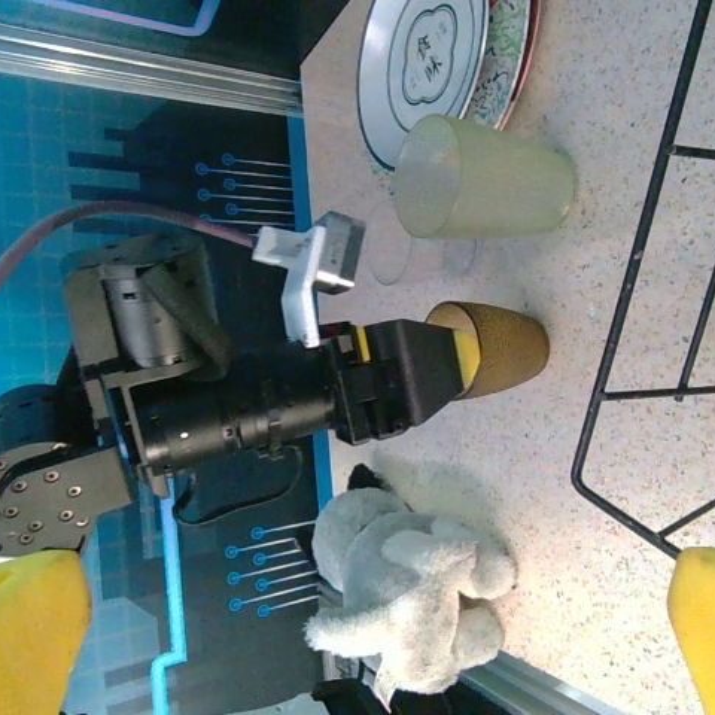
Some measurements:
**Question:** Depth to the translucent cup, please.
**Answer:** 36.4 cm, roughly.

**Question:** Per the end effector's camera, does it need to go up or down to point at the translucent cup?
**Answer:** Head up to aim at the translucent cup.

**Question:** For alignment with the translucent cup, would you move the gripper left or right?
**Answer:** Looks like right.

